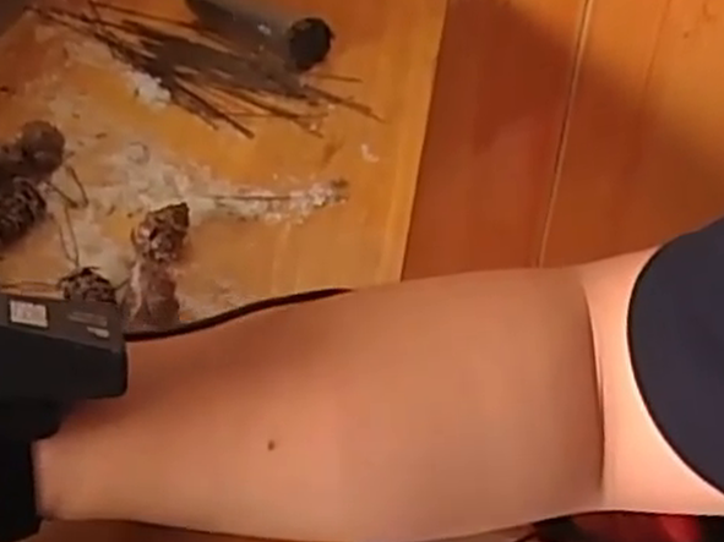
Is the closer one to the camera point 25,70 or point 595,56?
point 25,70

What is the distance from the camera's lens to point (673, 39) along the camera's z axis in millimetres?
733

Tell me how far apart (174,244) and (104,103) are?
0.497 feet

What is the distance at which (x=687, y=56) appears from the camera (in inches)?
29.13

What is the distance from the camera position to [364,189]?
0.509 meters

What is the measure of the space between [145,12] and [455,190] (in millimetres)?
529

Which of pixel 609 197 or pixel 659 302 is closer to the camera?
pixel 659 302

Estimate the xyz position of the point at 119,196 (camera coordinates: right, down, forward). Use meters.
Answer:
(-0.130, -0.040, 0.500)

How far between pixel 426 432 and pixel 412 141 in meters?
0.251

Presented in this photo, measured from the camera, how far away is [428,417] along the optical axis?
1.099 feet

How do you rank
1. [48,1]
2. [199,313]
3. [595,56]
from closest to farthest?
[199,313], [48,1], [595,56]

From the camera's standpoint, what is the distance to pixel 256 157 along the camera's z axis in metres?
0.528

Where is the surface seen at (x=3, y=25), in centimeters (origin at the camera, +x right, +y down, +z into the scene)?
(-24.9, -17.0, 64.2)

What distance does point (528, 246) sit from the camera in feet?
3.837

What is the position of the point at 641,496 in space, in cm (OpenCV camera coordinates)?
(10.5, 8.6, 37.5)

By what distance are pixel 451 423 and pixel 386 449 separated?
26mm

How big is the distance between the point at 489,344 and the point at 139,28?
39.3cm

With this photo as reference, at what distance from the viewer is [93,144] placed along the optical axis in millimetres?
533

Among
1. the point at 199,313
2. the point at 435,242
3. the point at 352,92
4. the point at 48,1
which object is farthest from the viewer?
the point at 435,242

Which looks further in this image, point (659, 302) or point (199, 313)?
point (199, 313)

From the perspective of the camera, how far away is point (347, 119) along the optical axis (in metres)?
0.559

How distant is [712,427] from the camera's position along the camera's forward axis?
31.9cm

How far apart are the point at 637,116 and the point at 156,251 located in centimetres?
45.6
